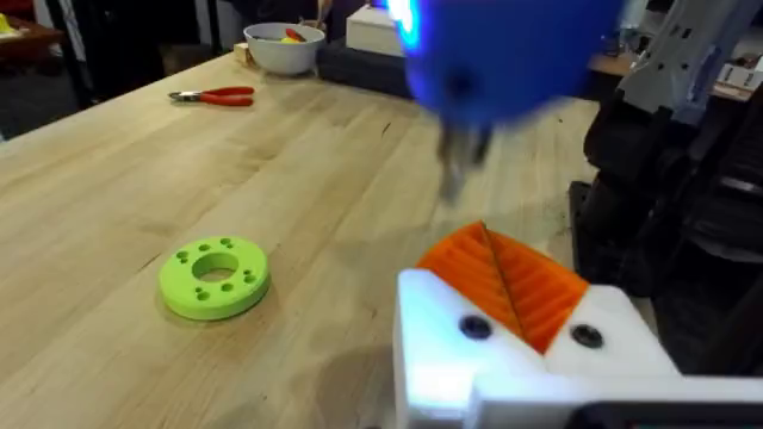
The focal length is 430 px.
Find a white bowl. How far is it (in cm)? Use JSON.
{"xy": [284, 47], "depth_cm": 78.5}
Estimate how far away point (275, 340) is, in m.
0.340
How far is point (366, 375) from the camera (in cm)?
32.2
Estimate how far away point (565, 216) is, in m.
0.522
